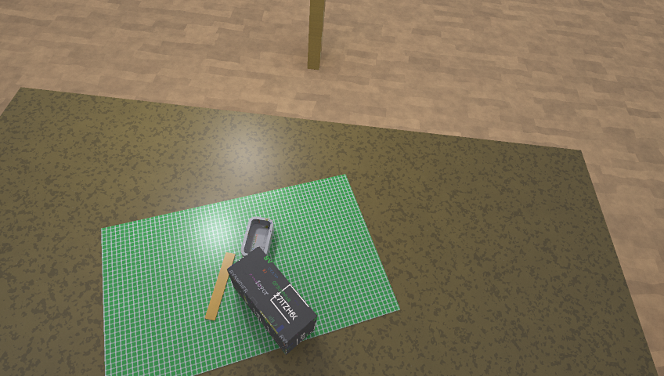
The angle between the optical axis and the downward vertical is 33°.
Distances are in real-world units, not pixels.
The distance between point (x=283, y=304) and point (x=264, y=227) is 213 mm.
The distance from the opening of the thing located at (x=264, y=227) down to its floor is 22 mm.
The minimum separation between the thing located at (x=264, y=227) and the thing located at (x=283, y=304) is 6 mm.
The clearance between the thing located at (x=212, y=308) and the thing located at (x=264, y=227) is 13 mm.
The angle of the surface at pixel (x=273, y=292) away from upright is 90°.
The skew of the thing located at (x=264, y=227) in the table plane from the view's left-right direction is 83°.
